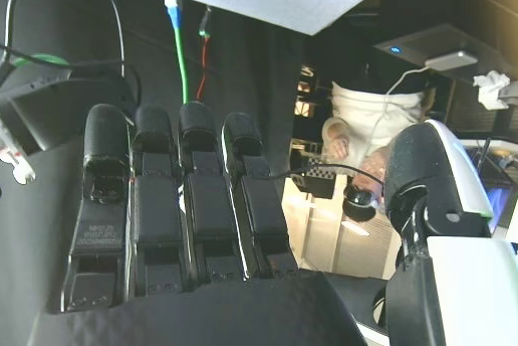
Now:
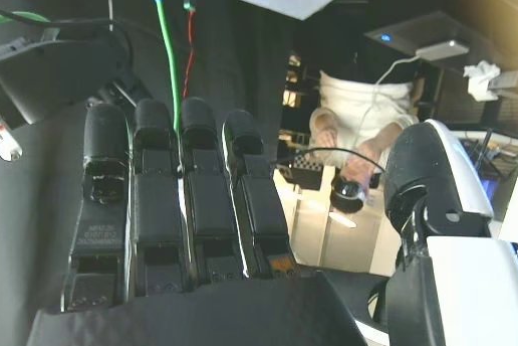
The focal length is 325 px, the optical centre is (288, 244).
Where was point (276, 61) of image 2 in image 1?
[288, 73]
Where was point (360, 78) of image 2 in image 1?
[372, 89]
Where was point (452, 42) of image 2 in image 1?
[460, 53]
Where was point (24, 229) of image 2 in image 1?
[48, 233]
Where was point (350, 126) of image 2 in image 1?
[362, 135]
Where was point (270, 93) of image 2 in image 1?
[282, 103]
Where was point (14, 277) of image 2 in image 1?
[37, 278]
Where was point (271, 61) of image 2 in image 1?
[283, 74]
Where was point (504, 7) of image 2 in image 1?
[511, 18]
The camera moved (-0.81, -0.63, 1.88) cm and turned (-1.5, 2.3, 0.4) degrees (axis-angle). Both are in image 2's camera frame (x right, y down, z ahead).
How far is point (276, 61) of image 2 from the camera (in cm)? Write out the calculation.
Match in image 1: (288, 73)
Lens distortion: small
With the camera's turn undone = (288, 73) rotated by (1.5, -2.3, -0.4) degrees = (274, 62)
Parallax in x = 274 - 276 = -2 px, too small to triangulate
Depth ≈ 104.8 cm
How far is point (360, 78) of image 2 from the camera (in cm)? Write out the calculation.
Match in image 1: (372, 89)
Lens distortion: small
With the camera's turn undone = (372, 89) rotated by (1.5, -2.3, -0.4) degrees = (358, 79)
Parallax in x = 358 - 360 = -2 px, too small to triangulate
Depth ≈ 137.1 cm
